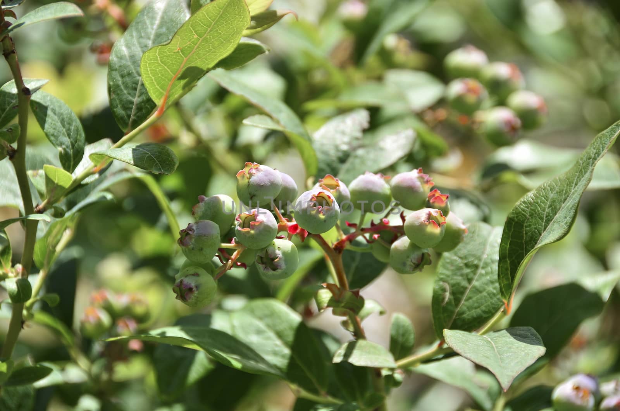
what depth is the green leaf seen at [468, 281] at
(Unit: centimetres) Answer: The depth is 21.3 centimetres.
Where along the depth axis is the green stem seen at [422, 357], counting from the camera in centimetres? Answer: Depth: 20.8 centimetres.
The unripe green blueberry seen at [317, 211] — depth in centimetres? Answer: Close to 18.3 centimetres.
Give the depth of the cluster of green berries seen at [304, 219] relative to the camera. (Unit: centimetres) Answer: 18.4 centimetres.
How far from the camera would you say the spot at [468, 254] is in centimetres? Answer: I'd say 21.5 centimetres.
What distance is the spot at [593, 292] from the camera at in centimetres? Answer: 23.6 centimetres or so.
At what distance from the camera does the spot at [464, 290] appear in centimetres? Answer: Maybe 21.2 centimetres.
